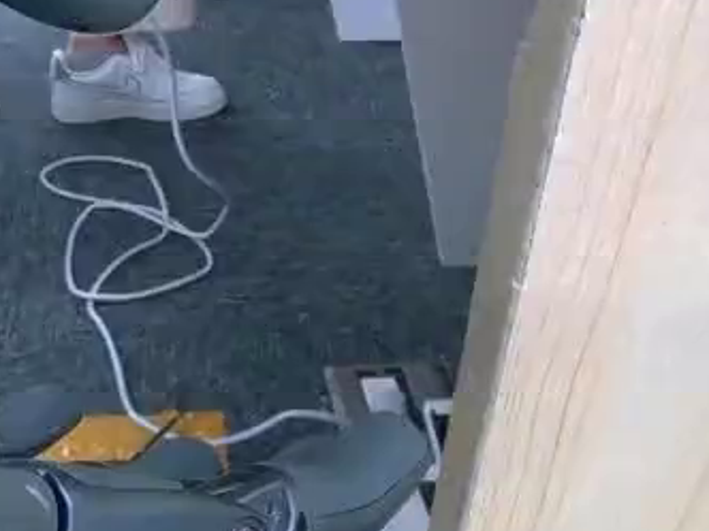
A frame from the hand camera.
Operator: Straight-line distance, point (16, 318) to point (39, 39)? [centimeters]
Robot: 80.6 centimeters
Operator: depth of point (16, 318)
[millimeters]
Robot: 1089 millimeters
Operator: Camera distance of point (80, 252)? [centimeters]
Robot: 120.7 centimeters
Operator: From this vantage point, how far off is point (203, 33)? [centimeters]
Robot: 178.7 centimeters
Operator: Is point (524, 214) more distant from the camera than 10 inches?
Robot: no
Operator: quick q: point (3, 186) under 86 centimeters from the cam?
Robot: no
